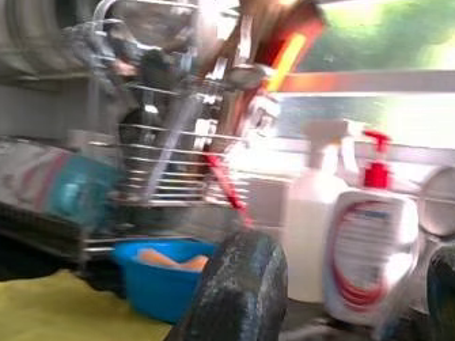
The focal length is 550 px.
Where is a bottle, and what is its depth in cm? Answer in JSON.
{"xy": [370, 253], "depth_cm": 52.4}
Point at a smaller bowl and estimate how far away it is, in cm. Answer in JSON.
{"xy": [147, 277], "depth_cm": 46.8}
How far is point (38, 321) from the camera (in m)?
0.439
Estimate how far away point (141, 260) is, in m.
0.481
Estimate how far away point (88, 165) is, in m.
0.620
